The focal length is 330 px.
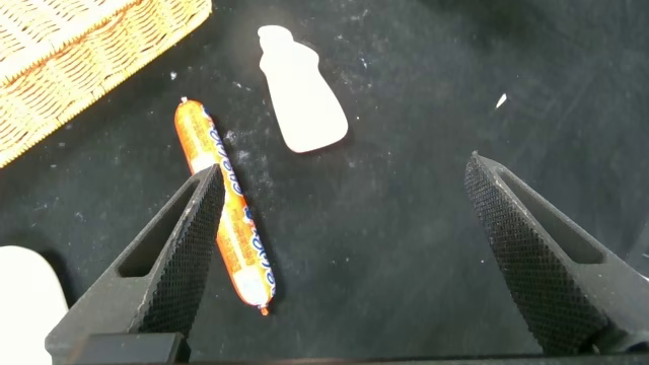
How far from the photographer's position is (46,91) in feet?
0.748

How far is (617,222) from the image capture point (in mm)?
317

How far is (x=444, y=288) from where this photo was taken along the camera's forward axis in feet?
0.881

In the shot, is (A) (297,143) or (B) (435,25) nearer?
(A) (297,143)

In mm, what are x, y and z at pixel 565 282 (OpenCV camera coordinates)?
(55, 23, 72)

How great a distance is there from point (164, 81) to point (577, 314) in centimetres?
30.6

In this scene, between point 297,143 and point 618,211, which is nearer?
point 297,143

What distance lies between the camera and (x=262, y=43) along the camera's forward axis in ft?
0.941

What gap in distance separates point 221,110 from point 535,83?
1.076ft

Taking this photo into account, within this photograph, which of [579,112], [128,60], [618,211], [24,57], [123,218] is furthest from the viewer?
[579,112]

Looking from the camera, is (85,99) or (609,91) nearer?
(85,99)

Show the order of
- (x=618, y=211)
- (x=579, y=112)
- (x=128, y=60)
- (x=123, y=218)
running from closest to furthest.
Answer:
(x=123, y=218)
(x=128, y=60)
(x=618, y=211)
(x=579, y=112)

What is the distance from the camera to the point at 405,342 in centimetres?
25.1

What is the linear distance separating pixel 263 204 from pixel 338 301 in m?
0.096

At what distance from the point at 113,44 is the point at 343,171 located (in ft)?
0.671

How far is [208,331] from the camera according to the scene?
232mm

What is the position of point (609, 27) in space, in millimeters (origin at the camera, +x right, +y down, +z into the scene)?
(353, -185, 392)

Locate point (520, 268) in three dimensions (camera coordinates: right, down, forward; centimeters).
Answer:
(5.6, 2.4, 8.9)

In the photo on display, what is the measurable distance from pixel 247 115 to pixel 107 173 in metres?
0.119

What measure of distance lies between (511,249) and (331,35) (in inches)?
11.24

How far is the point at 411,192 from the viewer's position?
11.36 inches

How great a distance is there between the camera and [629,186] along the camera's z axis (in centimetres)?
33.2

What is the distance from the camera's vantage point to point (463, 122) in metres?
0.320
